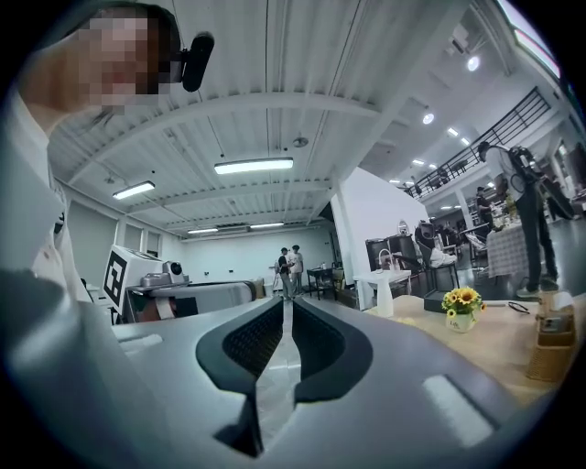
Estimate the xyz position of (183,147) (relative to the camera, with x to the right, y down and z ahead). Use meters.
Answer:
(-1.565, -1.207, 1.553)

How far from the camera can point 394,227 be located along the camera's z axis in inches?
133.95

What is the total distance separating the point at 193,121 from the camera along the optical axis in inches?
48.24

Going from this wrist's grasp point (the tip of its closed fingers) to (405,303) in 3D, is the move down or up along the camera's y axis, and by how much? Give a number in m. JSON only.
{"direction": "down", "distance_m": 0.433}

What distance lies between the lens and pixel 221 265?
4.870 meters

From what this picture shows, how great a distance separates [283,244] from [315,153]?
369.6cm

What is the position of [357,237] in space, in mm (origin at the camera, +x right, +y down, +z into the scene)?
(1199, 134, 2328)

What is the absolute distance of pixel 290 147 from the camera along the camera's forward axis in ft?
6.559

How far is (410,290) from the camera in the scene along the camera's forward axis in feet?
4.197

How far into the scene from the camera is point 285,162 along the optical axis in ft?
6.218

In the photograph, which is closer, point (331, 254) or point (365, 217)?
point (365, 217)

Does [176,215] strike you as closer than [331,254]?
Yes

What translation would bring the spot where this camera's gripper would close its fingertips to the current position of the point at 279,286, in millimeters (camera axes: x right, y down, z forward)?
(-408, 2128, 5043)

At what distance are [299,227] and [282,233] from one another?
716 millimetres

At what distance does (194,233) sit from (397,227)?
6724 millimetres

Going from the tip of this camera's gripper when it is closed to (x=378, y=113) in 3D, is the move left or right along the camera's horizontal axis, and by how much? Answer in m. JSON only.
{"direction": "right", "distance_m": 1.090}

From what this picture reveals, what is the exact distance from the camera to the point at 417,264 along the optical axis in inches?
64.92

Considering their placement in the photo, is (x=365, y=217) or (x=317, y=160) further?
(x=365, y=217)

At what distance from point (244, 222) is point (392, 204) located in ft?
15.546

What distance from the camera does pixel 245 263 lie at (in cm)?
499.1

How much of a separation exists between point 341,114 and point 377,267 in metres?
2.623

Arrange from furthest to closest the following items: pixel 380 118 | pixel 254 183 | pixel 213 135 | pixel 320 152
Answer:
pixel 254 183 → pixel 320 152 → pixel 213 135 → pixel 380 118

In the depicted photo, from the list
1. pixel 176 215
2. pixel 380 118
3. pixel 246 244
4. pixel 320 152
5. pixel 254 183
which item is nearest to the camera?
pixel 380 118

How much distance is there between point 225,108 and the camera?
107.0cm

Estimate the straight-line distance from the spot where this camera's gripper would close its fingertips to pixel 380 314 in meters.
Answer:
0.879

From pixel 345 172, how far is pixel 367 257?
1.622 metres

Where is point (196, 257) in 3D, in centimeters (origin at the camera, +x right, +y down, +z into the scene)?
(-368.4, 108.7, 477.6)
